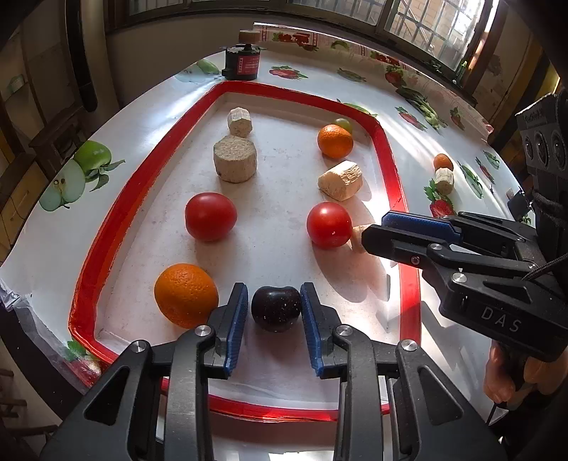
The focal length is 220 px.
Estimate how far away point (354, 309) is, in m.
0.135
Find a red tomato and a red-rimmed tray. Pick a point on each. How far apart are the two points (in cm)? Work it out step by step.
Red tomato: pixel (209, 213), depth: about 12.7 cm
Red-rimmed tray: pixel (95, 271), depth: about 10.0 cm
Offset across the image: about 7.9 cm
Depth offset = 12.7 - 10.0 = 2.7 cm
Straight-line distance = sqrt(offset across the image^2 + depth offset^2) = sqrt(7.9^2 + 2.7^2) = 8.3 cm
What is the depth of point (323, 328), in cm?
8.0
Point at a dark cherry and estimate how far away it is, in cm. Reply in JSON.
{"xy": [275, 307], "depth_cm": 10.6}
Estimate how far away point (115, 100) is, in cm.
124.5
